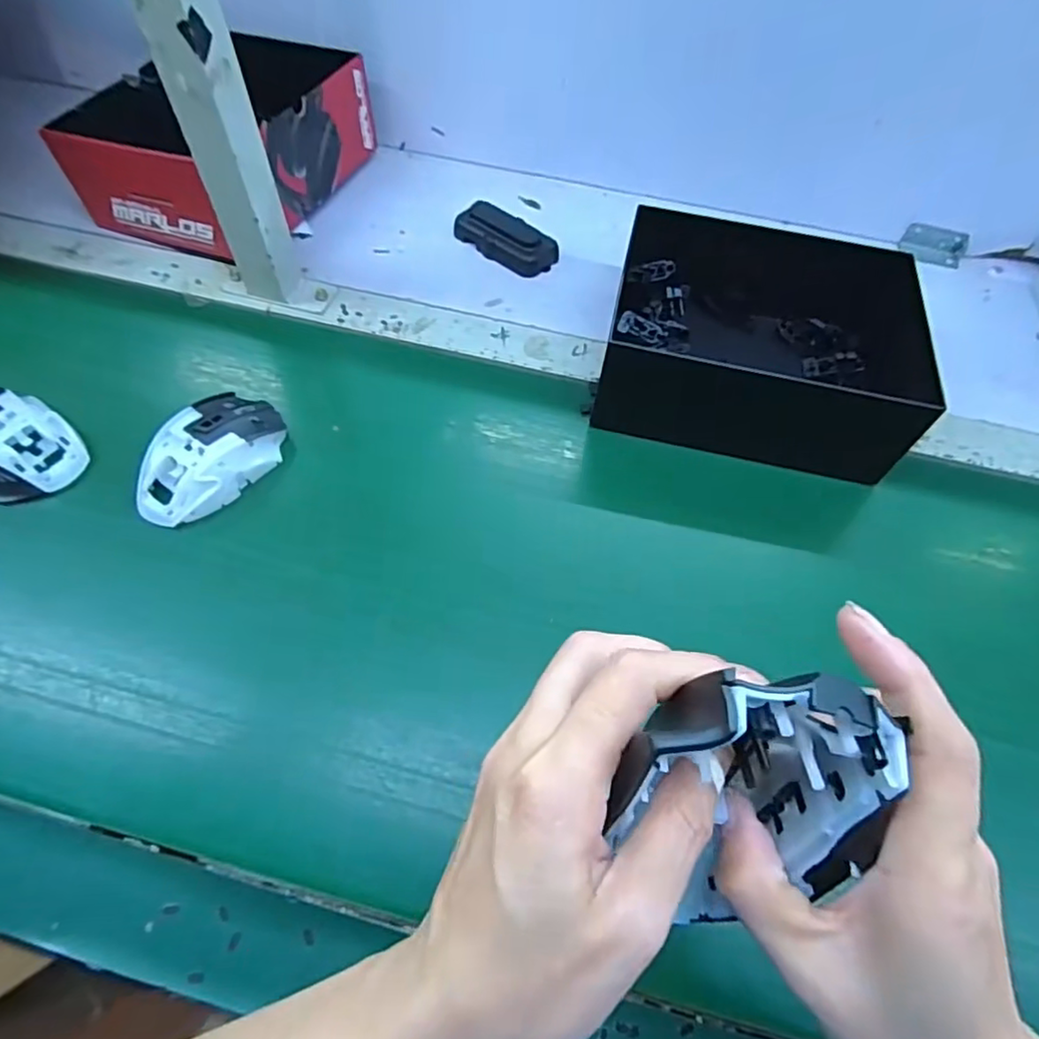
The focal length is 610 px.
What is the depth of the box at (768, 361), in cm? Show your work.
Endpoints: (609, 333), (945, 403)
True size ≈ 28.1 cm
Apparent size = sqrt((945 - 609)^2 + (403 - 333)^2) = 343 px
Distance from the camera = focal length * true size / apparent size = 610 * 28.1 / 343 = 50.0 cm
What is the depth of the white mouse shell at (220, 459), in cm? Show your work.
Endpoints: (138, 513), (273, 405)
True size ≈ 12.3 cm
Apparent size = sqrt((273 - 138)^2 + (513 - 405)^2) = 173 px
Distance from the camera = focal length * true size / apparent size = 610 * 12.3 / 173 = 43.4 cm
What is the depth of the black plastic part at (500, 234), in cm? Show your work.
Endpoints: (458, 214), (554, 265)
True size ≈ 10.5 cm
Apparent size = sqrt((554 - 458)^2 + (265 - 214)^2) = 109 px
Distance from the camera = focal length * true size / apparent size = 610 * 10.5 / 109 = 58.8 cm
